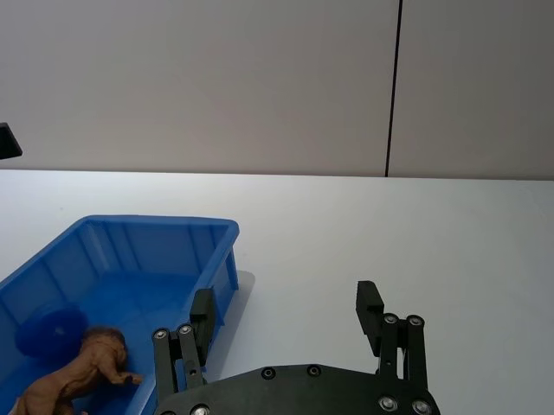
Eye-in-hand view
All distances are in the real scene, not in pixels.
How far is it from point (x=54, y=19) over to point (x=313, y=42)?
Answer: Approx. 15.5 inches.
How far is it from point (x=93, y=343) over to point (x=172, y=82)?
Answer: Approx. 16.0 inches.
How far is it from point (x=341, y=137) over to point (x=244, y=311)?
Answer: Approx. 12.6 inches.
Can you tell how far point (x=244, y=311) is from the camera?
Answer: Approx. 12.9 inches.
